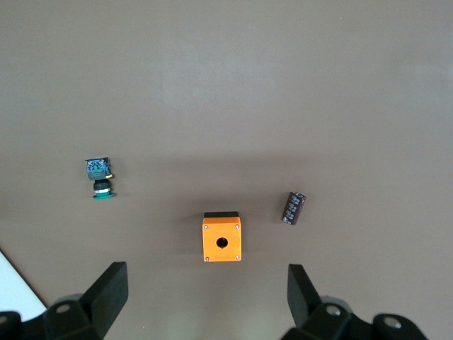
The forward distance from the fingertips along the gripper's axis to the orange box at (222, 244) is thirty-six centimetres.
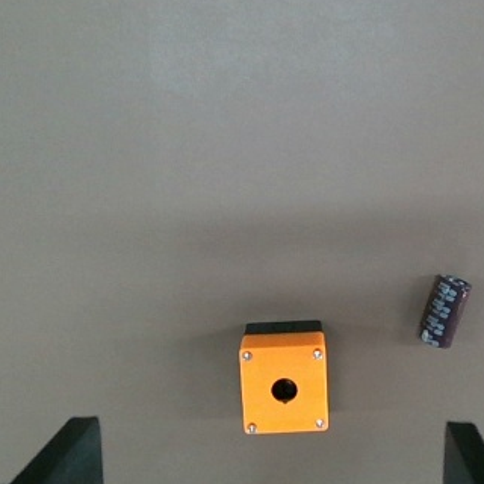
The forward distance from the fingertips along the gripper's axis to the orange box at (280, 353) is thirty-two centimetres.
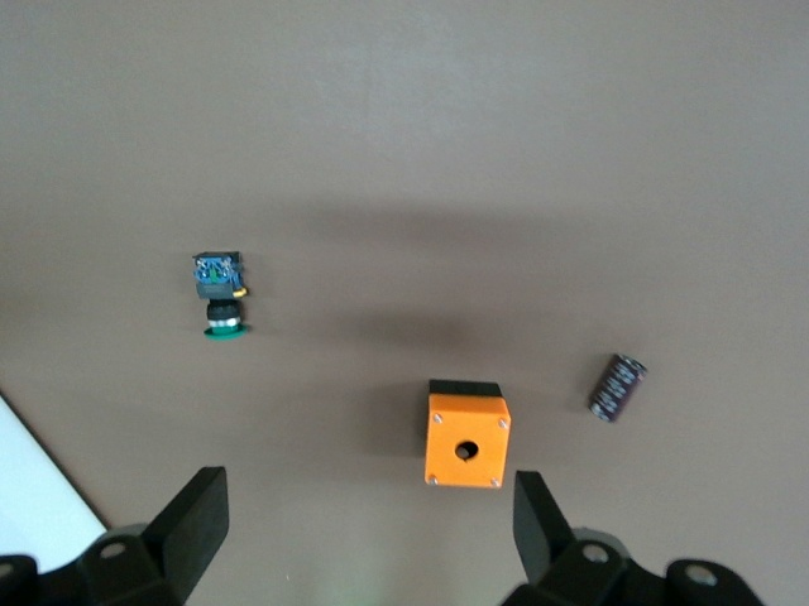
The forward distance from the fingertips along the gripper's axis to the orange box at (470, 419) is twenty-seven centimetres.
